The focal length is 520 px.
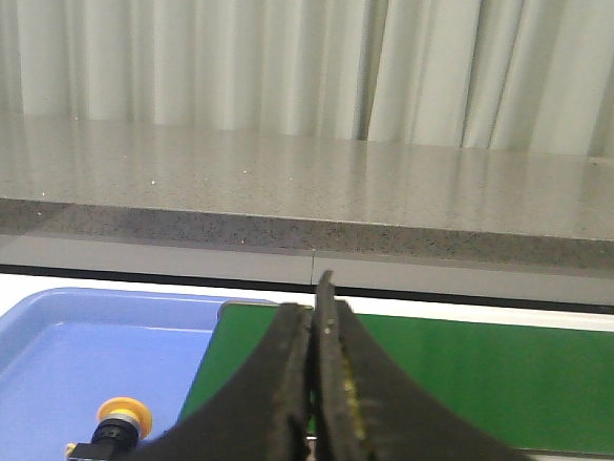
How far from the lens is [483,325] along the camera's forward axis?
0.43 meters

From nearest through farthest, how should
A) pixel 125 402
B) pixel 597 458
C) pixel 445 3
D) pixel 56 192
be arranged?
1. pixel 597 458
2. pixel 125 402
3. pixel 56 192
4. pixel 445 3

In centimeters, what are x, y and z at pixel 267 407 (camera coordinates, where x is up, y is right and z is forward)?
(-2.4, -0.5, 7.1)

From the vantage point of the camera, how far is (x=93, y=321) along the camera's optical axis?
51.1cm

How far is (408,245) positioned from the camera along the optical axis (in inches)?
23.47

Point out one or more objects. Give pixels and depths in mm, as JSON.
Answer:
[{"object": "blue tray", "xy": [49, 354], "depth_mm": 465}, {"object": "green conveyor belt", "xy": [480, 376], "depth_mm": 362}, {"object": "button", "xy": [118, 421], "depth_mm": 354}]

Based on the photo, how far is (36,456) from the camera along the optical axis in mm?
360

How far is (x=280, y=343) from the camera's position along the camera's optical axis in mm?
92

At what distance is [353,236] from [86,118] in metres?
0.74

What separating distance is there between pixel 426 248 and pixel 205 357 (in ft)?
1.05

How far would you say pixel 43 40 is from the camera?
103.1 cm

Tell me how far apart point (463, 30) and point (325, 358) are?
1056 millimetres

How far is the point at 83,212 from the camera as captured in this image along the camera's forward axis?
583 mm

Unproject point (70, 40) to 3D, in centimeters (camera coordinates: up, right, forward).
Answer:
(37.7, -46.8, 103.2)

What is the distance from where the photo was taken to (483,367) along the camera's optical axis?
371 mm

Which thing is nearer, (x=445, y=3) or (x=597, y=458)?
(x=597, y=458)

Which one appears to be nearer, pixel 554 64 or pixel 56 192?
pixel 56 192

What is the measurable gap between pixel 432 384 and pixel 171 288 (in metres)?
0.35
